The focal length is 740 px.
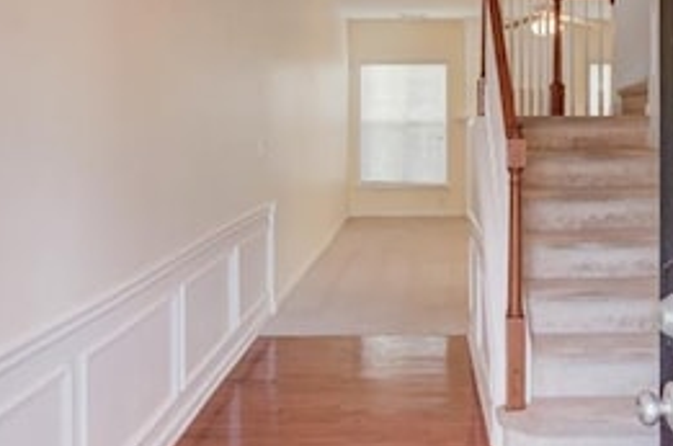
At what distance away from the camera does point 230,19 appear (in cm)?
403

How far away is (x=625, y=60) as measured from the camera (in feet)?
15.9

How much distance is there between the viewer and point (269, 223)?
504 cm

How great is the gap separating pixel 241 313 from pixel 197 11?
173cm

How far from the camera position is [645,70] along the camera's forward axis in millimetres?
4394

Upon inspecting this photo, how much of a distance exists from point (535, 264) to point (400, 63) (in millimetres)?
6571

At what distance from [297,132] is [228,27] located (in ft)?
7.43

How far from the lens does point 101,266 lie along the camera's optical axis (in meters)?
2.53

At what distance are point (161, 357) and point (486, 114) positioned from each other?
182 centimetres

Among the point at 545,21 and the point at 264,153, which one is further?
the point at 545,21

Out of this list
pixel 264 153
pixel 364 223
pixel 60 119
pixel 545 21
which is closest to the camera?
pixel 60 119

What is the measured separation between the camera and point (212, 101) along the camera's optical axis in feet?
12.3

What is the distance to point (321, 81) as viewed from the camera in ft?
24.5

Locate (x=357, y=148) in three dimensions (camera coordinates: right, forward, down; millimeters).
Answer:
(314, 9817, -1021)

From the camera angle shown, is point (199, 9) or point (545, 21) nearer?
point (199, 9)

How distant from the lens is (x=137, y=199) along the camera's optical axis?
281 cm

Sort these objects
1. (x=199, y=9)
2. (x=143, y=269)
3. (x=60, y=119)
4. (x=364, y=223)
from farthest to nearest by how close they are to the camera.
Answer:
1. (x=364, y=223)
2. (x=199, y=9)
3. (x=143, y=269)
4. (x=60, y=119)

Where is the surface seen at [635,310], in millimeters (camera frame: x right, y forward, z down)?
(1313, 3149, 378)

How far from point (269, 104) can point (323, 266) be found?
2.07 m

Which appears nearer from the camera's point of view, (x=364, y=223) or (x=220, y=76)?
(x=220, y=76)

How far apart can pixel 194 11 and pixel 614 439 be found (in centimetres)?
252

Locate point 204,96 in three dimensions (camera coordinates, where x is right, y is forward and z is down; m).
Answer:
(-0.61, 3.62, -0.62)

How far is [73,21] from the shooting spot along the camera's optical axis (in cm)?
226
